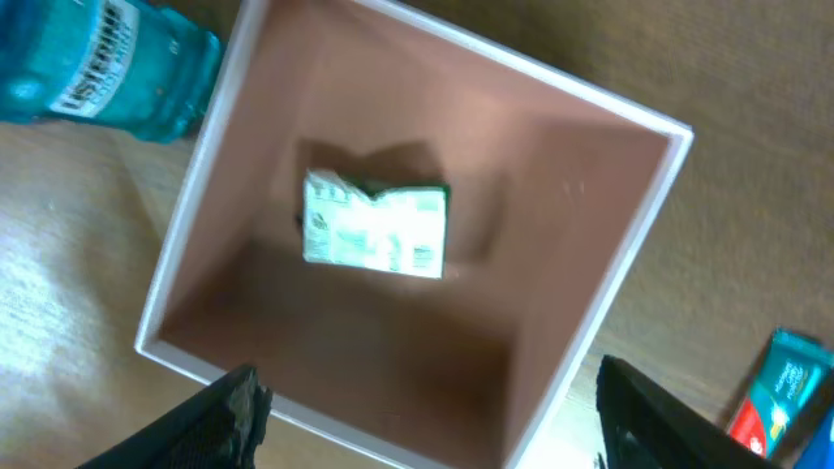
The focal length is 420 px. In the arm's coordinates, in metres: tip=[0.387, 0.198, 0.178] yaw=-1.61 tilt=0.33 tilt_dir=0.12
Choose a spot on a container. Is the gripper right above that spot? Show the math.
Container: pixel (418, 366)
Where the gripper would land: (428, 264)
Gap right in the picture ≈ -0.007 m
Gap up in the picture ≈ -0.076 m
Picture right, in the arm's axes = (cos(yaw), sin(yaw)) = (cos(-1.61), sin(-1.61)) = (-0.039, -0.999)
Picture up, in the arm's axes = (-sin(yaw), cos(yaw)) = (0.999, -0.039)
Move = gap right * picture right + gap up * picture up = -0.007 * (-0.039, -0.999) + (-0.076) * (0.999, -0.039) = (-0.076, 0.010) m
Target = tip + move = (0.387, 0.198) + (-0.076, 0.010) = (0.311, 0.208) m
Distance to move = sqrt((-0.076)^2 + 0.010^2) = 0.077 m
Lined up (within 0.02 m)? 0.077 >= 0.02, so no
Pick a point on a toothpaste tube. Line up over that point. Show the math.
Toothpaste tube: pixel (798, 365)
Where the gripper would land: (428, 264)
Gap right in the picture ≈ 0.232 m
Gap up in the picture ≈ -0.064 m
Picture right, in the arm's axes = (cos(yaw), sin(yaw)) = (cos(-1.61), sin(-1.61)) = (-0.039, -0.999)
Picture up, in the arm's axes = (-sin(yaw), cos(yaw)) = (0.999, -0.039)
Move = gap right * picture right + gap up * picture up = 0.232 * (-0.039, -0.999) + (-0.064) * (0.999, -0.039) = (-0.073, -0.229) m
Target = tip + move = (0.387, 0.198) + (-0.073, -0.229) = (0.314, -0.031) m
Distance to move = sqrt((-0.073)^2 + (-0.229)^2) = 0.240 m
Lined up before moving (within 0.02 m)? 0.240 >= 0.02, so no
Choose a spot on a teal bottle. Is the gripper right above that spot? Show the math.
Teal bottle: pixel (111, 63)
Where the gripper would land: (428, 264)
Gap right in the picture ≈ -0.147 m
Gap up in the picture ≈ 0.102 m
Picture right, in the arm's axes = (cos(yaw), sin(yaw)) = (cos(-1.61), sin(-1.61)) = (-0.039, -0.999)
Picture up, in the arm's axes = (-sin(yaw), cos(yaw)) = (0.999, -0.039)
Move = gap right * picture right + gap up * picture up = -0.147 * (-0.039, -0.999) + 0.102 * (0.999, -0.039) = (0.108, 0.143) m
Target = tip + move = (0.387, 0.198) + (0.108, 0.143) = (0.495, 0.341) m
Distance to move = sqrt(0.108^2 + 0.143^2) = 0.179 m
Lined up (within 0.02 m)? 0.179 >= 0.02, so no
